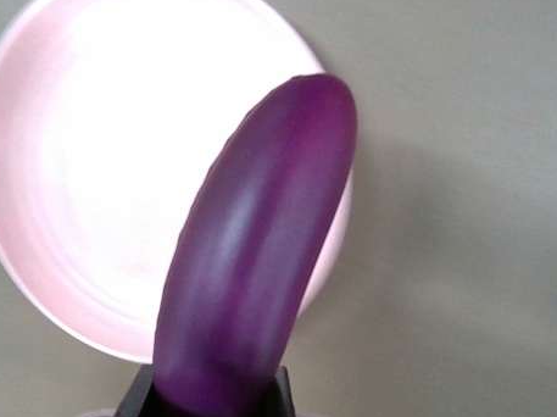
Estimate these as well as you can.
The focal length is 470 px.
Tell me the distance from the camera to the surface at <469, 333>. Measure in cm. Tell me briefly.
Around 24.3 centimeters.
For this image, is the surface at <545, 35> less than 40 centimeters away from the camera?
yes
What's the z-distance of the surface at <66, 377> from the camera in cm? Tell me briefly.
29.1 centimeters.
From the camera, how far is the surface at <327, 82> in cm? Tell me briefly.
Close to 13.3 centimeters.
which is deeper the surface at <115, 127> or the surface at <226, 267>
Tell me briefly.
The surface at <115, 127>, I'd say.
